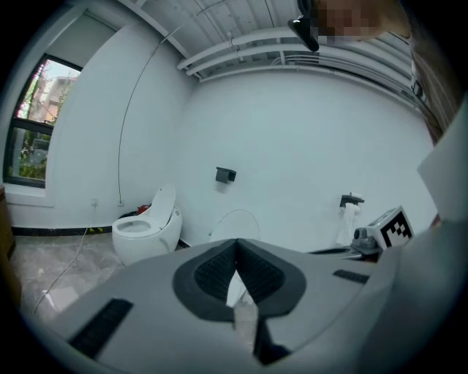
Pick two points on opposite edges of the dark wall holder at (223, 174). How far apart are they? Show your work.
Real size ≈ 17.5 cm
Edges: (216, 174), (234, 177)
Apparent size = √((234 − 216)² + (177 − 174)²) = 18 px
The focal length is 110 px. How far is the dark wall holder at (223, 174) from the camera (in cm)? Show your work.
Depth = focal length × real size ÷ apparent size = 110 × 17.5 ÷ 18 = 106.9 cm
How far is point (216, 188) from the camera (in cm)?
111.9
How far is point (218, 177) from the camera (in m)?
1.013
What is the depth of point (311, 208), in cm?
76.3
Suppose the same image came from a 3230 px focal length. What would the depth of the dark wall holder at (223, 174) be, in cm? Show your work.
Depth = focal length × real size ÷ apparent size = 3230 × 17.5 ÷ 18 = 3140.3 cm
